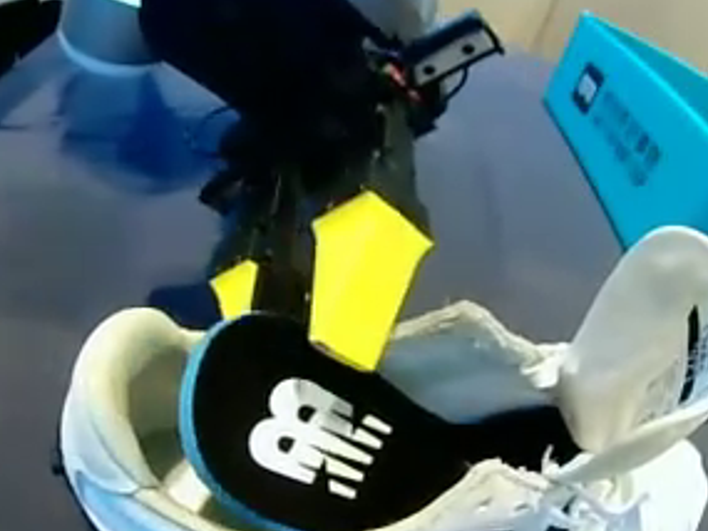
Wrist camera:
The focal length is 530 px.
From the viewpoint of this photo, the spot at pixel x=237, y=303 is 15.8 cm away.
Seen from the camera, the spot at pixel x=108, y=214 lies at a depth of 32.4 cm.
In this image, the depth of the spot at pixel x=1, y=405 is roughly 21.3 cm.
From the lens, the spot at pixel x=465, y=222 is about 39.6 cm away.
